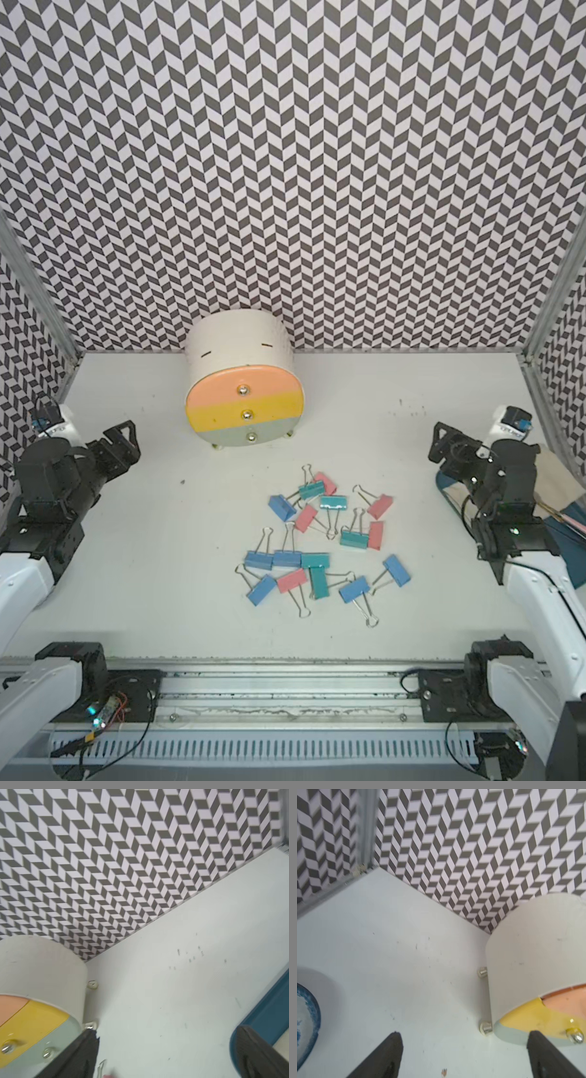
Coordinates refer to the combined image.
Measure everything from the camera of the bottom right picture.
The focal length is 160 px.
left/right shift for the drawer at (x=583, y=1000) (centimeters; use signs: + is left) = -14.5
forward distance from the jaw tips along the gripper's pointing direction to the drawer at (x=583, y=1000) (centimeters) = 7.5
